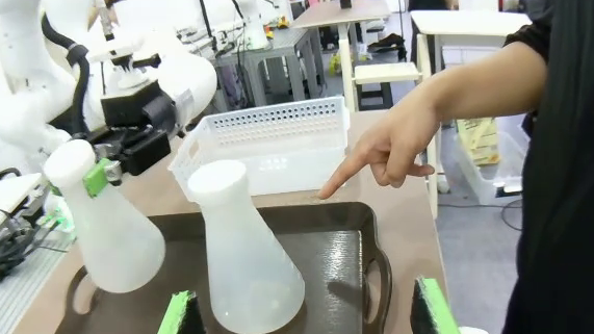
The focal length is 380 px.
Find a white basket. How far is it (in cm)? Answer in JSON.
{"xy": [295, 126], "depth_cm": 72.9}
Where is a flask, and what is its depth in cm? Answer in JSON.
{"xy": [256, 282], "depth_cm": 34.2}
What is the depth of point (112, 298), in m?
0.460
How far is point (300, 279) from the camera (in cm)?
39.2
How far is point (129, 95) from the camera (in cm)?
37.4
